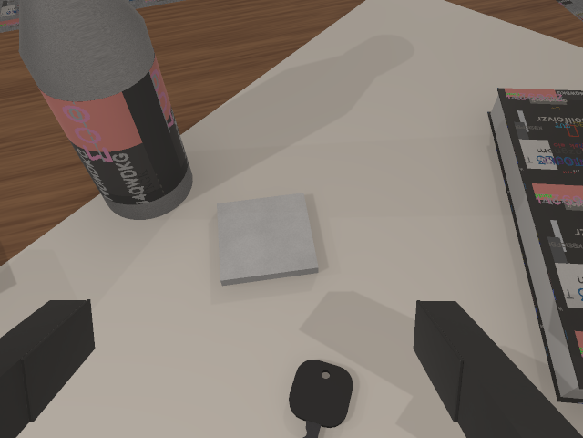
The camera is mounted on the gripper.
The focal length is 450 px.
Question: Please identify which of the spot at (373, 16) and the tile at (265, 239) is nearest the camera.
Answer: The tile at (265, 239)

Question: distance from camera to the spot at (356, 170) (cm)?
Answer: About 29.0 centimeters

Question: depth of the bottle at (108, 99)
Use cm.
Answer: About 20.2 centimeters

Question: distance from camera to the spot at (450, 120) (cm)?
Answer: About 31.5 centimeters

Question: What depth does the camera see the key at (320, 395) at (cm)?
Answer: About 20.5 centimeters

